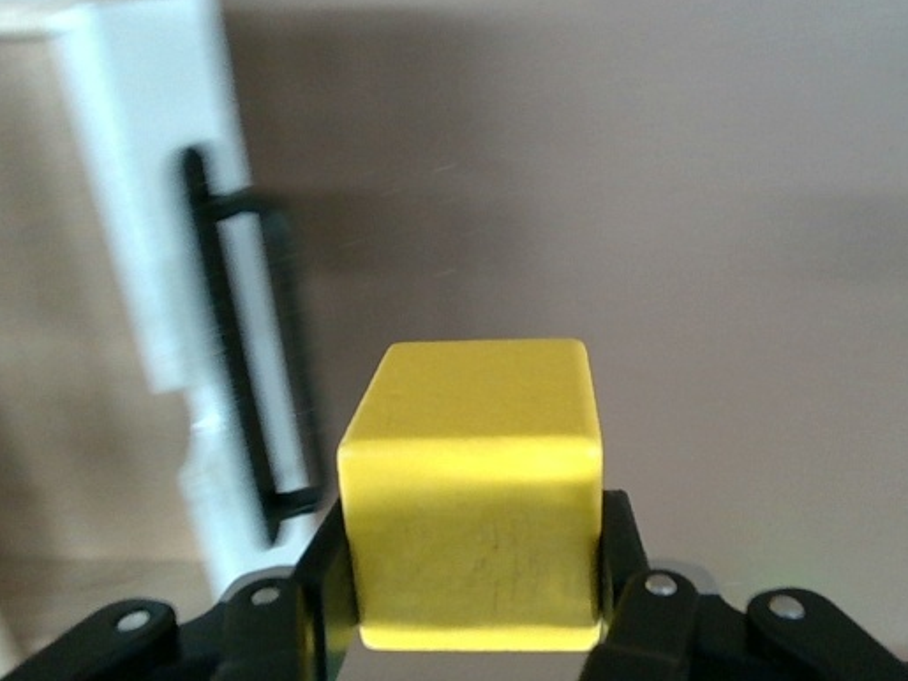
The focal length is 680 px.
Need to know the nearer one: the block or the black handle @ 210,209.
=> block
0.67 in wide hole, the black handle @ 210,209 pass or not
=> no
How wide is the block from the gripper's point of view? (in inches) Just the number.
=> 1.9
